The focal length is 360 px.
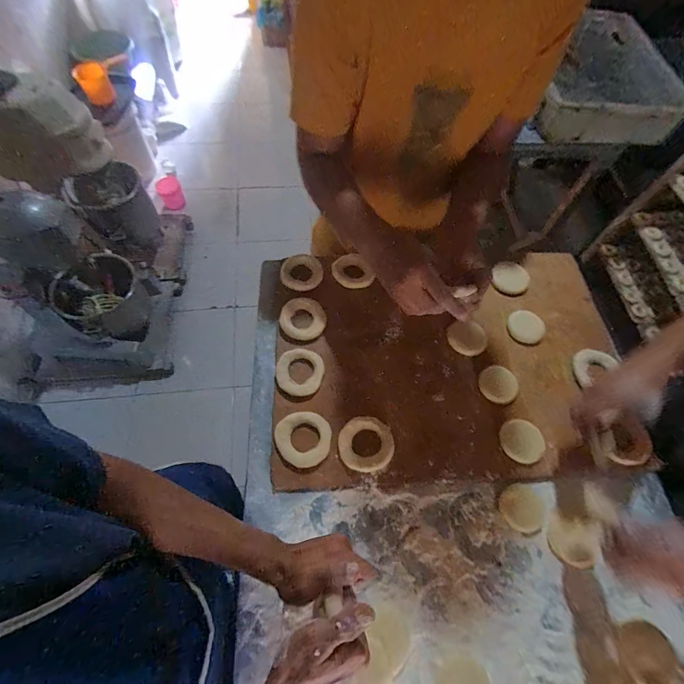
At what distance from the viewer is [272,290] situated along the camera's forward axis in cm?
65.7

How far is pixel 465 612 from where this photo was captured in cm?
46.1

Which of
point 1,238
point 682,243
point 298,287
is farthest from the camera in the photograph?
point 682,243

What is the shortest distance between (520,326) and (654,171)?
142.5 centimetres

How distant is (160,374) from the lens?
5.269ft

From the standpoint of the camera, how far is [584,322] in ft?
2.238

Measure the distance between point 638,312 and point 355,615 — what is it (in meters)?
1.796

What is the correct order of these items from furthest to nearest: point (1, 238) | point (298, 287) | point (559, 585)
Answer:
point (1, 238), point (298, 287), point (559, 585)

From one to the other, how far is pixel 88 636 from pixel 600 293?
2123mm

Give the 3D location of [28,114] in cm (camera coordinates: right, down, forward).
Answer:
(-117.1, -85.0, 132.6)

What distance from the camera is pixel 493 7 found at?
1.410 feet

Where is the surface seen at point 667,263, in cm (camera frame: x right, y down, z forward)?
(129.9, -31.5, 142.0)

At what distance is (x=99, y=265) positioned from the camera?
53.40 inches

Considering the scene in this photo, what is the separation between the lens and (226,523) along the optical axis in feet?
1.353

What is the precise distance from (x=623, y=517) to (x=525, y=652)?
216 mm

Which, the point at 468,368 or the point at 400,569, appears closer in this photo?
the point at 400,569

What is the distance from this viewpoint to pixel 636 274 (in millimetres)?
1563

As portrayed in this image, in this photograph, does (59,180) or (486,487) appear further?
(59,180)

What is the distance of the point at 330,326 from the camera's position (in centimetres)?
62.6

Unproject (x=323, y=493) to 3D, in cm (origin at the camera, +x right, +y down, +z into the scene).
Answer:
(-2.6, 22.1, 51.8)

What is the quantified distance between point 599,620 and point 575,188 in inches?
63.62

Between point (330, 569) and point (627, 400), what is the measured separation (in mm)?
439

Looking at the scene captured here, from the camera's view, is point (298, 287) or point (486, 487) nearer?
point (486, 487)
